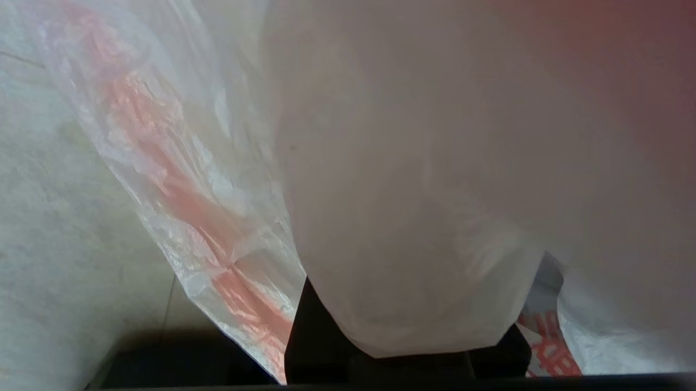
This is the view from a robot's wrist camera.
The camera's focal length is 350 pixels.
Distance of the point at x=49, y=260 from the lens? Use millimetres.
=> 457 millimetres, roughly.
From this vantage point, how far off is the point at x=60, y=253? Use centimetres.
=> About 45.1 centimetres from the camera.
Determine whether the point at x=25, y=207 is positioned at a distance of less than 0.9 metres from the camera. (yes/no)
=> Yes
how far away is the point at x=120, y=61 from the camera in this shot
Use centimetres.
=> I'd estimate 19.4 centimetres.
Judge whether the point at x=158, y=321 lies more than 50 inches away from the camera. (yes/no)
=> No
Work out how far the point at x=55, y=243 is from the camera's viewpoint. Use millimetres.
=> It's about 440 millimetres away.
